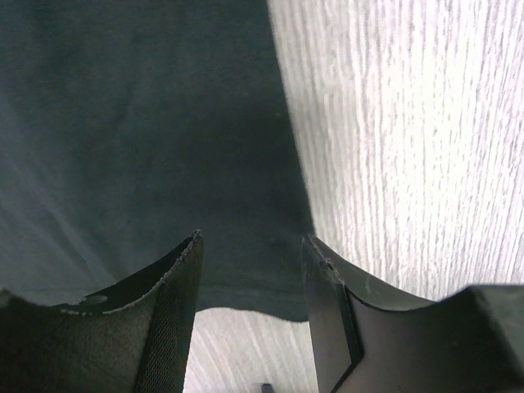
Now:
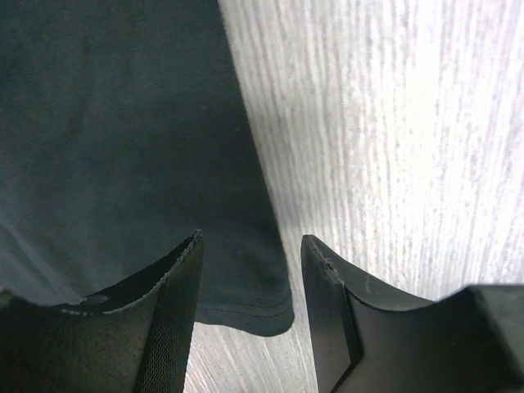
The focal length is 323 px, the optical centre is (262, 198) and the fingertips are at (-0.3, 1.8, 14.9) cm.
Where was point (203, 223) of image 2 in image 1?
[238, 209]
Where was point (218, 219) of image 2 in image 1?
[252, 206]
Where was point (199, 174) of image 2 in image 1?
[237, 161]
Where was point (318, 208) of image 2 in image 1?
[352, 195]
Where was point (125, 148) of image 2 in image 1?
[167, 135]
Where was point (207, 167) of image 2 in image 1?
[245, 153]
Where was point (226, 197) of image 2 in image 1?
[262, 184]
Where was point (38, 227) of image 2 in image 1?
[82, 211]
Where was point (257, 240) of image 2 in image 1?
[290, 227]
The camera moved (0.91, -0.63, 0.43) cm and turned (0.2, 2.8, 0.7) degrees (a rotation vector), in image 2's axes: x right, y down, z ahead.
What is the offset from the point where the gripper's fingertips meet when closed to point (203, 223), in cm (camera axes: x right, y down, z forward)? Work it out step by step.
In image 1: (238, 209)
Lens distortion: small
Corrected for the turn = (238, 209) rotated by (-0.2, -2.8, -0.7) degrees = (222, 211)
Shift in x = 222 − 203 = 19 px
Pixels from centre = 222 − 262 = -40 px
Depth = (focal length × move right − pixels from centre × move ahead) ÷ shift = (323 × 0.91 − (-40) × 0.43) ÷ 19 = (293.93 − (-17.2)) ÷ 19 = 311.13 ÷ 19 = 16.4 cm
Right of the camera = (x − centre x) × depth ÷ focal length = (203 − 262) × 16.4 ÷ 323 = -3.0 cm
Down from the camera = (y − centre y) × depth ÷ focal length = (223 − 198) × 16.4 ÷ 323 = 1.3 cm
Offset = (right, down, depth) − fingertips = (-3.0, 1.3, 16.4) − (-0.3, 1.8, 14.9) = (-2.7, -0.5, 1.5) cm
Would closing now pinch that exact spot? maybe
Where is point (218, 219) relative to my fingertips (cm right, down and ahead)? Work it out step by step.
In image 1: (252, 206)
Lens distortion: small
Corrected for the turn = (252, 206) rotated by (-0.2, -2.8, -0.7) degrees = (236, 207)
Shift in x = 236 − 218 = 18 px
Pixels from centre = 236 − 262 = -26 px
Depth = (focal length × move right − pixels from centre × move ahead) ÷ shift = (323 × 0.91 − (-26) × 0.43) ÷ 18 = (293.93 − (-11.18)) ÷ 18 = 305.11 ÷ 18 = 17.0 cm
Right of the camera = (x − centre x) × depth ÷ focal length = (218 − 262) × 17.0 ÷ 323 = -2.3 cm
Down from the camera = (y − centre y) × depth ÷ focal length = (219 − 198) × 17.0 ÷ 323 = 1.1 cm
Offset = (right, down, depth) − fingertips = (-2.3, 1.1, 17.0) − (-0.3, 1.8, 14.9) = (-2.0, -0.7, 2.1) cm
Would closing now pinch that exact spot? no
